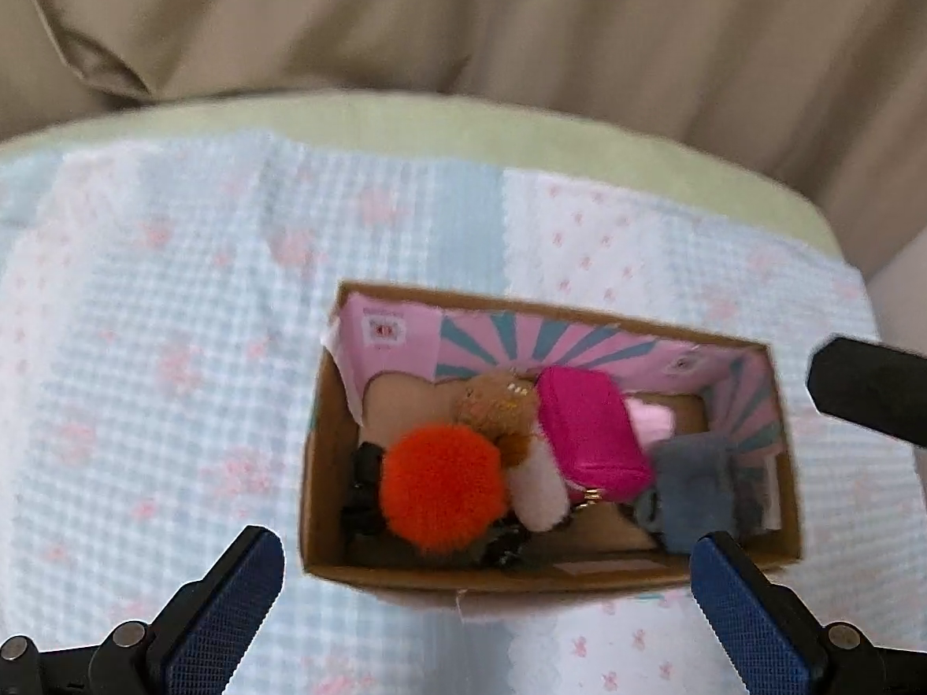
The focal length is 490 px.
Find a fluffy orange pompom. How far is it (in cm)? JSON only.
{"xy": [442, 486], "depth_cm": 26.4}
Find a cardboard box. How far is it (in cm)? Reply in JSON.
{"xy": [380, 391], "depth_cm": 36.3}
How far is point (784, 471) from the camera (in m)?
0.300
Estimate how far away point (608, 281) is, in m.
0.451
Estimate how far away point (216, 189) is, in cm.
40.7
